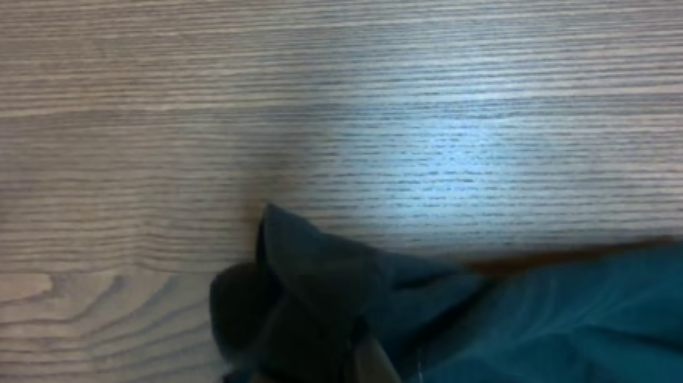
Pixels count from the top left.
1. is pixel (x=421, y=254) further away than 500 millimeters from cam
No
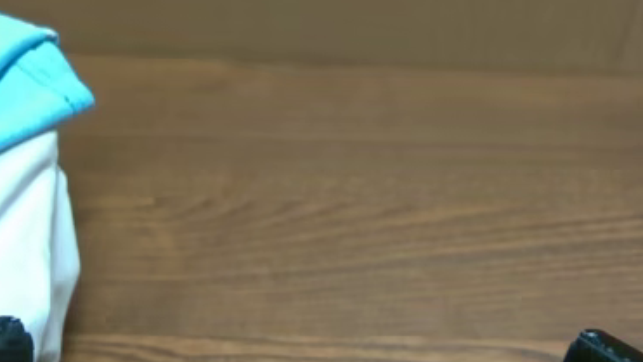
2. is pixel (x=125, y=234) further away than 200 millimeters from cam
Yes
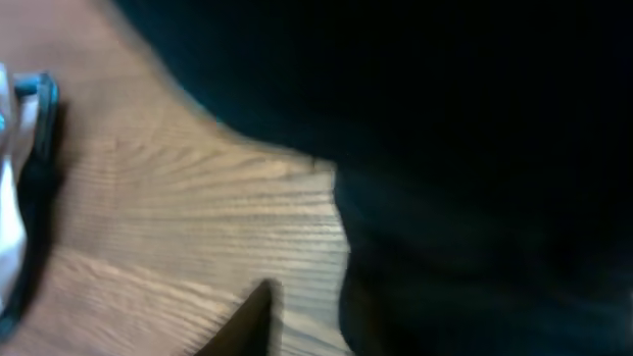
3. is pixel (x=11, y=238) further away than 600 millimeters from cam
No
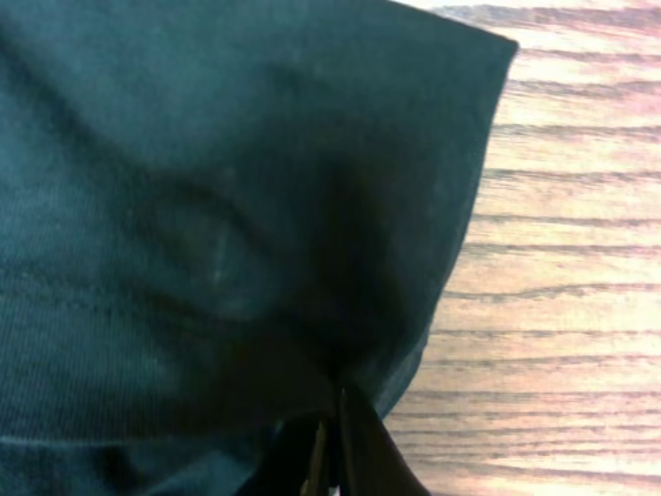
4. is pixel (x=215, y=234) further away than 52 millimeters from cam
Yes
